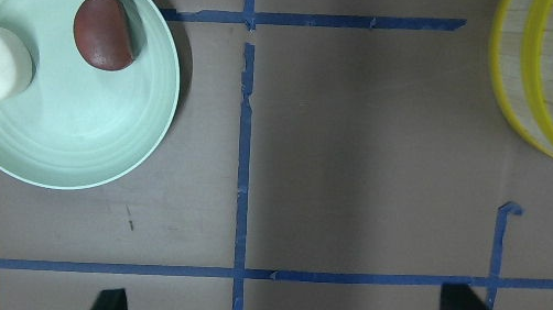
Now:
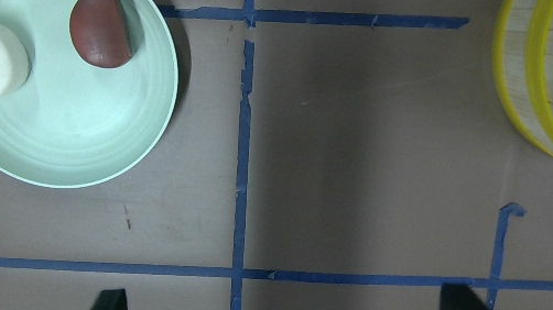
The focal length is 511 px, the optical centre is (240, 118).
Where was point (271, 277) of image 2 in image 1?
[272, 277]
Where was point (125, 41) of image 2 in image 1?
[127, 44]
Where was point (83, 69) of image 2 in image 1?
[86, 72]
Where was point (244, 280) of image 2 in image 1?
[245, 281]
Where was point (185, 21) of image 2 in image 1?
[186, 24]
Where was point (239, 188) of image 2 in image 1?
[240, 189]
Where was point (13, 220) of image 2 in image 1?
[17, 222]
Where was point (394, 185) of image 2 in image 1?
[394, 185]
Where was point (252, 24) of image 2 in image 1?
[253, 27]
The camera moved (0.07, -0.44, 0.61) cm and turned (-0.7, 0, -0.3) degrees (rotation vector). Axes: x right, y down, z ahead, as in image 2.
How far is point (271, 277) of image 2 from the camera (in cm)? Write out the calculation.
Same point in image 1: (272, 277)
Lens distortion: small
With the camera's turn undone = (272, 277) rotated by (0.7, 0, 0.3) degrees = (271, 270)
Parallax in y = 270 - 277 = -7 px, too small to triangulate
Depth: about 48.2 cm
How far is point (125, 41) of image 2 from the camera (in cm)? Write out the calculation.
Same point in image 1: (127, 44)
Lens distortion: small
With the camera's turn undone = (127, 44) rotated by (0.7, 0, 0.3) degrees = (127, 37)
Parallax in y = 37 - 41 = -4 px, too small to triangulate
Depth: about 40.4 cm
